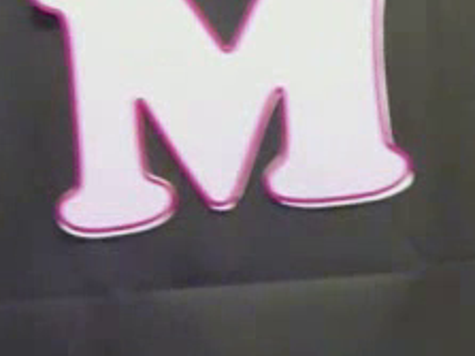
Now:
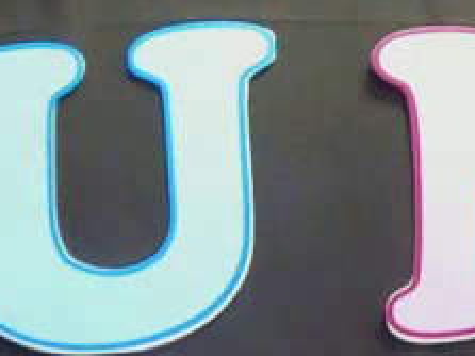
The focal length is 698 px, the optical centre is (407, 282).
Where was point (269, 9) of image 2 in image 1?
out of view
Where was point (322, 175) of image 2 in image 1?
out of view
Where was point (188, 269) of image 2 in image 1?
out of view
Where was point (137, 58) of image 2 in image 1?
out of view
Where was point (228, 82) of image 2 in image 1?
out of view
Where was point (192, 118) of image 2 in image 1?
out of view
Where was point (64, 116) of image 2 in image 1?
out of view
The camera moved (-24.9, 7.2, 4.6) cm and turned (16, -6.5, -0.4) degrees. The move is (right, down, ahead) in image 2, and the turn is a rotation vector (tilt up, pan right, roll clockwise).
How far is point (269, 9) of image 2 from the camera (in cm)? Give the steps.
Same point in image 1: out of view, so can't triangulate
Depth by eye ≈ 56.9 cm
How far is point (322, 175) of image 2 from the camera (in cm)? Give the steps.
Same point in image 1: out of view, so can't triangulate
Depth by eye ≈ 58.8 cm
